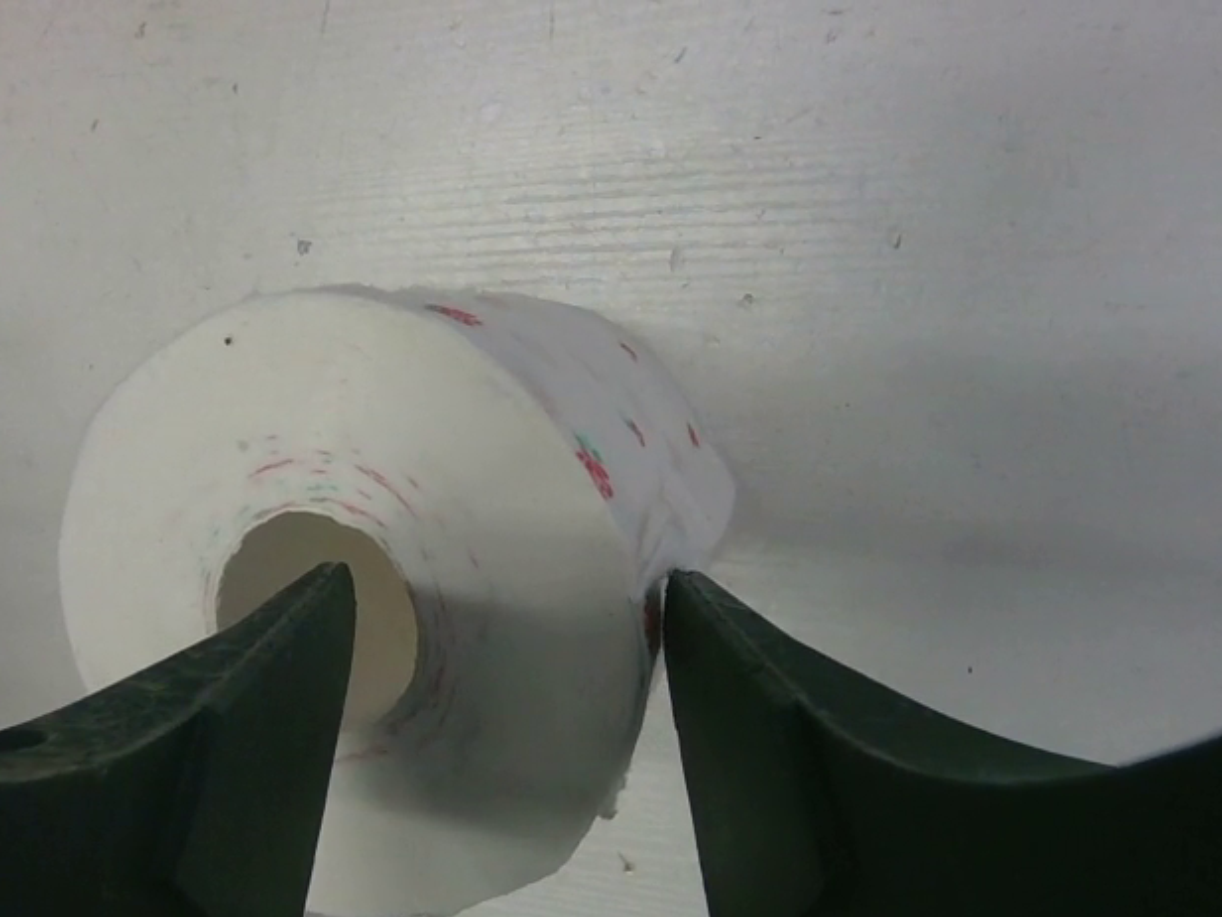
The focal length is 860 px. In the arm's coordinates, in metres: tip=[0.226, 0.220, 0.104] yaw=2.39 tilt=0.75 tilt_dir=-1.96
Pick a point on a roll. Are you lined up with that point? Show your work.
Roll: at (445, 437)
Going straight down, the gripper lands at: (505, 580)
Offset right in the image ≈ -0.005 m
Offset up in the image ≈ 0.027 m
Image right, in the arm's axes = (cos(yaw), sin(yaw)) = (cos(2.39), sin(2.39)) = (-0.731, 0.683)
Image up, in the arm's axes = (-sin(yaw), cos(yaw)) = (-0.683, -0.731)
Move = offset right × image right + offset up × image up = -0.005 × (-0.731, 0.683) + 0.027 × (-0.683, -0.731) = (-0.015, -0.023) m
Target = tip + move = (0.226, 0.220) + (-0.015, -0.023) = (0.211, 0.197) m
Distance to move = √((-0.015)² + (-0.023)²) = 0.027 m
Lined up (within 0.02 m)? 0.027 ≥ 0.02, so no
